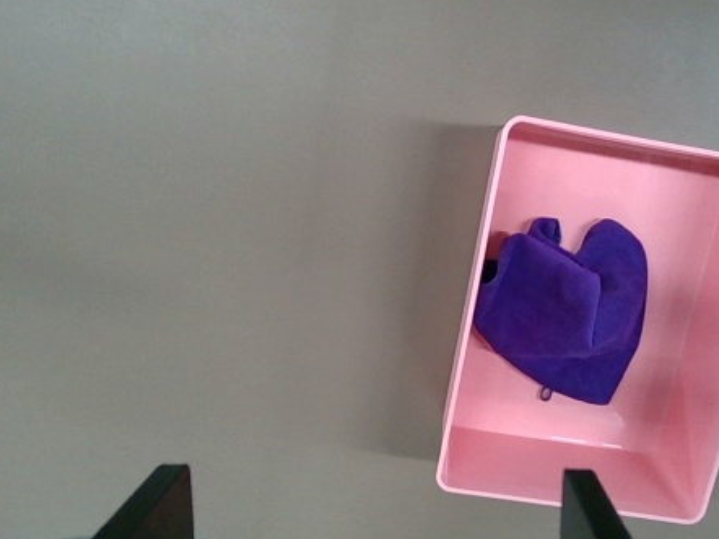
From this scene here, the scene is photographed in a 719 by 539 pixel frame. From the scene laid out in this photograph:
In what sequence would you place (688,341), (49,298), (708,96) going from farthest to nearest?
(49,298), (688,341), (708,96)

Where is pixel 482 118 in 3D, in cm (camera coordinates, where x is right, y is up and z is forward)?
(11.1, 13.7, 55.9)

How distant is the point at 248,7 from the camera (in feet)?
1.818

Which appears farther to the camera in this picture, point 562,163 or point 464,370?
point 464,370

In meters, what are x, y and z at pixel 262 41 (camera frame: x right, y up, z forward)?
(-0.084, 0.201, 0.560)

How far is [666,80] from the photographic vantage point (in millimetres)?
535

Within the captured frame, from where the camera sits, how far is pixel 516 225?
57.9cm

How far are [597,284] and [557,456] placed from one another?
0.625 ft

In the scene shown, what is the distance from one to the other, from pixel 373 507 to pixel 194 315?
27.2cm

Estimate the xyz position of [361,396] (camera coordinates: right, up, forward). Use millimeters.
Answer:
(4, -127, 638)

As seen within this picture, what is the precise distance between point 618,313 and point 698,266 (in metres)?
0.115

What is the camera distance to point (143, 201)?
1.987 feet

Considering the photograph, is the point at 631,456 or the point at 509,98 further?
the point at 631,456

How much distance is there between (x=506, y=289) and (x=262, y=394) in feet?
0.877

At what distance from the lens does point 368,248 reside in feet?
1.966

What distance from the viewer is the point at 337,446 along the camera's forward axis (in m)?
0.655

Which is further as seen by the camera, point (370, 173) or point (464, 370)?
point (464, 370)

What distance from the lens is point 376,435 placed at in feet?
2.126

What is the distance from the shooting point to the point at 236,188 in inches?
23.43

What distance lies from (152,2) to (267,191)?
189 mm

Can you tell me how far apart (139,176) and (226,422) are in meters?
0.257

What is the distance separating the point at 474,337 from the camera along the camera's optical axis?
611 millimetres

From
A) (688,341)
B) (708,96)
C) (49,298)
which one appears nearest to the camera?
(708,96)
